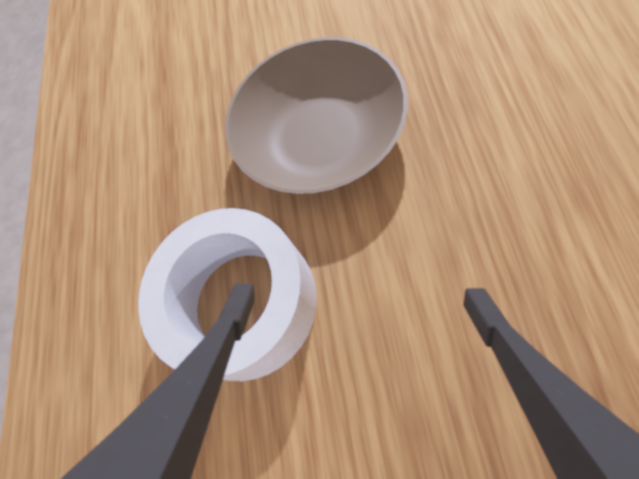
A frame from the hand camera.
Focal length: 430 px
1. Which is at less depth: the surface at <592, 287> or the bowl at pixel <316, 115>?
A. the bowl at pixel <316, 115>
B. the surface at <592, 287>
B. the surface at <592, 287>
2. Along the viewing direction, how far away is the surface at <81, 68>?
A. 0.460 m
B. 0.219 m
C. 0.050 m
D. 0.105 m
A. 0.460 m
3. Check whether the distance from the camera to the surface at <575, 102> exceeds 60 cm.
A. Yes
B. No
B. No
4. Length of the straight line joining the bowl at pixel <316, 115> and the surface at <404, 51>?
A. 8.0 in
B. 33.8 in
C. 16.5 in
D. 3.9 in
D. 3.9 in
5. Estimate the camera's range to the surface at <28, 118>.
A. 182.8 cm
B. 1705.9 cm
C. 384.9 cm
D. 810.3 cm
A. 182.8 cm
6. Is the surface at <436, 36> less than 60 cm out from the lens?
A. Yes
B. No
A. Yes
